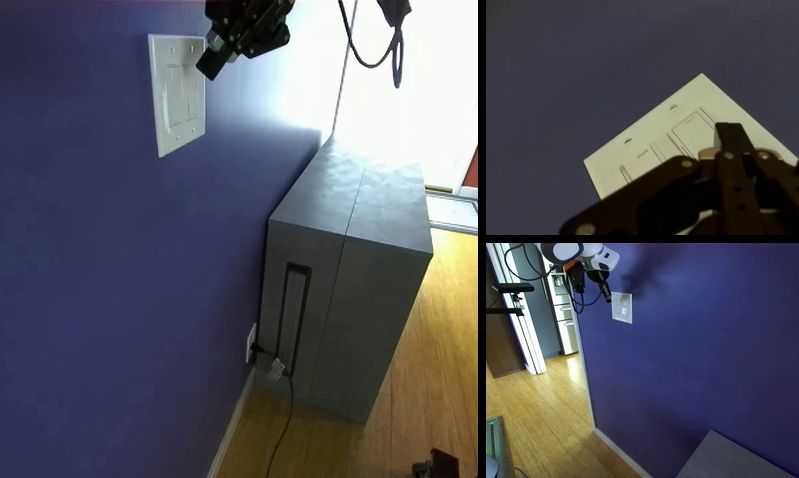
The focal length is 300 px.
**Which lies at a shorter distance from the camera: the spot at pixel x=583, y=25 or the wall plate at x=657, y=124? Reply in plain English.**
In this photo, of the spot at pixel x=583, y=25 and the wall plate at x=657, y=124, the one closer to the camera is the wall plate at x=657, y=124.

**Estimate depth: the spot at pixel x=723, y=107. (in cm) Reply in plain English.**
From the viewpoint of this photo, the spot at pixel x=723, y=107 is 22.9 cm away.

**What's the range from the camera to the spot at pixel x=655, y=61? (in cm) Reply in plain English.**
From the lens, the spot at pixel x=655, y=61 is about 28.7 cm away.

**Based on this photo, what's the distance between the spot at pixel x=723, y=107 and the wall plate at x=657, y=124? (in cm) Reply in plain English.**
The distance of the spot at pixel x=723, y=107 from the wall plate at x=657, y=124 is about 5.6 cm.

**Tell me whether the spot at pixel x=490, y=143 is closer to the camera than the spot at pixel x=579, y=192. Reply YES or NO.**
NO

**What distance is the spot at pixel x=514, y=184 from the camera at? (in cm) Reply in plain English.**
The spot at pixel x=514, y=184 lies at roughly 27.7 cm from the camera.

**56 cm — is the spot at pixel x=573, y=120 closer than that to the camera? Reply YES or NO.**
YES

